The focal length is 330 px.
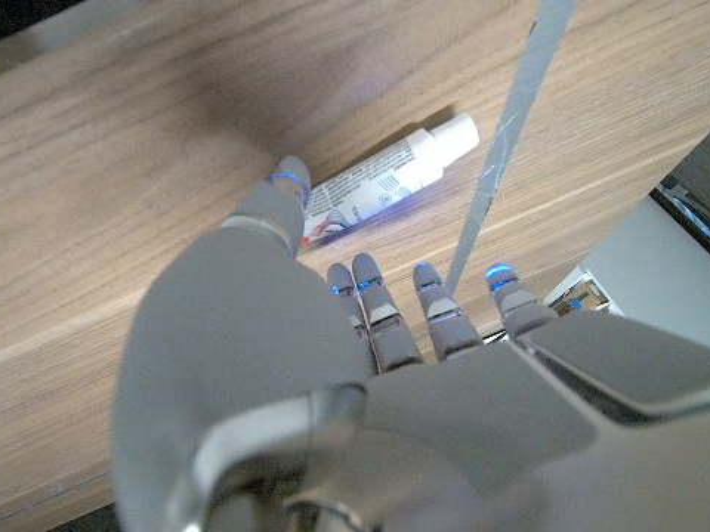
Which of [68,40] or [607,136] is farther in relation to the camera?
[607,136]

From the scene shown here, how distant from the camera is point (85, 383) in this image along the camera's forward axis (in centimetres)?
23.5

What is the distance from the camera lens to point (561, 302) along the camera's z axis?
1.692 meters

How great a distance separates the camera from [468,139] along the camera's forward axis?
166 millimetres

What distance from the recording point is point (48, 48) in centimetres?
9.0

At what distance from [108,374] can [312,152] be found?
23.4cm

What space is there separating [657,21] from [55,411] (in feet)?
1.549

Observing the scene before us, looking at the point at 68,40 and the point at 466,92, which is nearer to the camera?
the point at 68,40

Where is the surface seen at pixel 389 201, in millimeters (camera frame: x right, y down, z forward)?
(17, -30, 172)

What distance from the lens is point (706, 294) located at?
4.895 feet

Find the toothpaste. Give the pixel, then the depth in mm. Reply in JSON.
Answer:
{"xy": [383, 182], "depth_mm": 167}

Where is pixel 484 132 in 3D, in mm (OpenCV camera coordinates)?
(72, -69, 199)

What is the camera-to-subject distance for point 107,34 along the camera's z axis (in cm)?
9.3

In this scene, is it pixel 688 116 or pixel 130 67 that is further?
pixel 688 116

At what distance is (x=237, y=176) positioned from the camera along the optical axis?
15.0 cm

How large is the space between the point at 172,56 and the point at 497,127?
169mm

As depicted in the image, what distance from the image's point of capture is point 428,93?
0.160 meters

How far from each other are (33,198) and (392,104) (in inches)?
6.09
